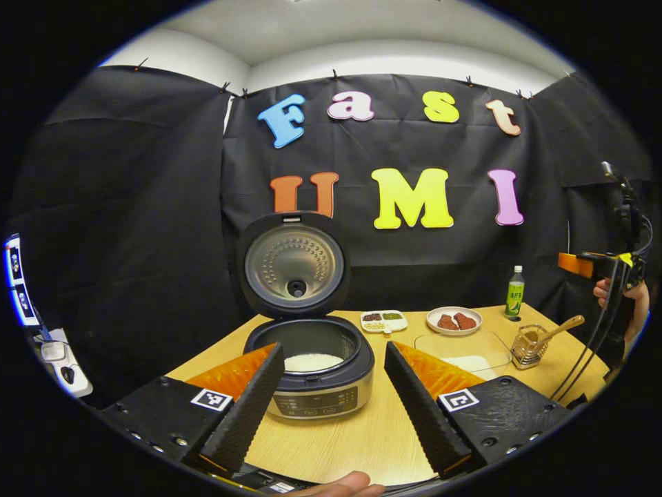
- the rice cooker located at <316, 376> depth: 243 millimeters
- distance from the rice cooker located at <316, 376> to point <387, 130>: 1005 millimeters
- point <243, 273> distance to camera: 402 millimeters
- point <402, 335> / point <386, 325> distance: 76 millimeters
